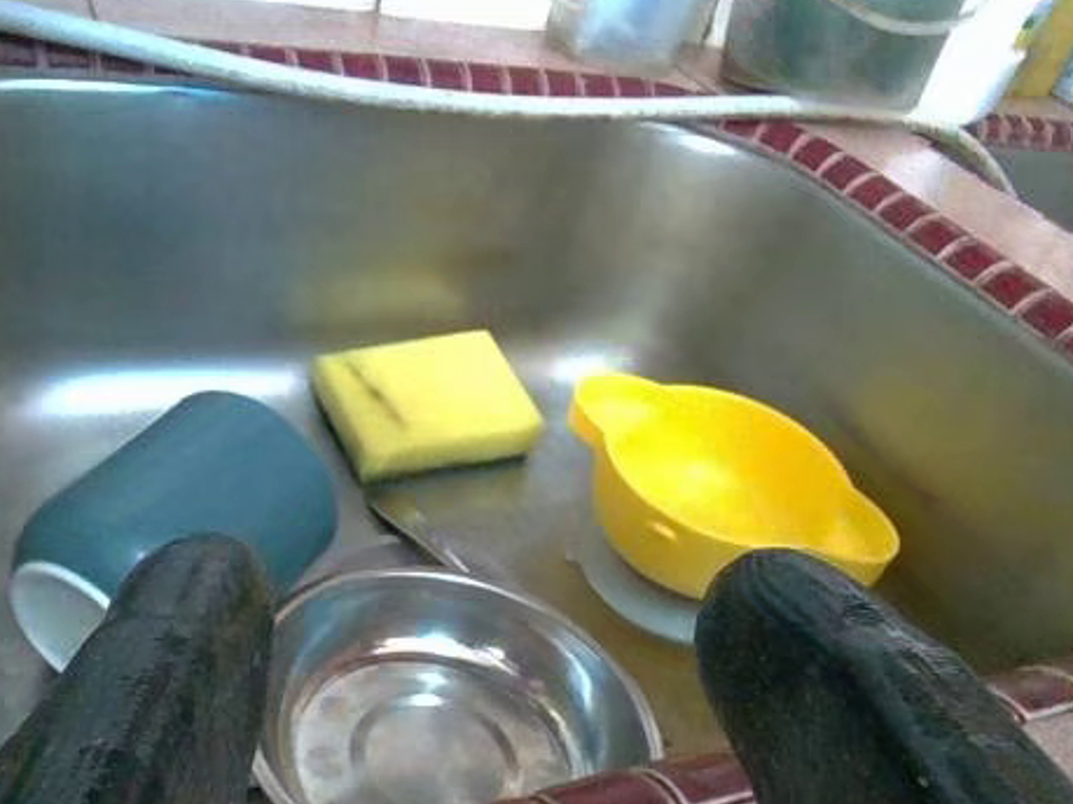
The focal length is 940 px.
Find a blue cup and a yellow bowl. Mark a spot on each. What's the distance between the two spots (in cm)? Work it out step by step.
Blue cup: at (220, 466), depth ≈ 30.8 cm
Yellow bowl: at (709, 477), depth ≈ 40.6 cm
Gap in the image plane ≈ 18.9 cm
Depth gap = 40.6 − 30.8 = 9.8 cm
Total distance = √(gap in the image plane² + depth gap²) = √(18.9² + 9.8²) = 21.3 cm
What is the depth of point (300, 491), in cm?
32.4
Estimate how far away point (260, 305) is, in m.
0.415
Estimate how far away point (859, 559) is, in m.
0.344
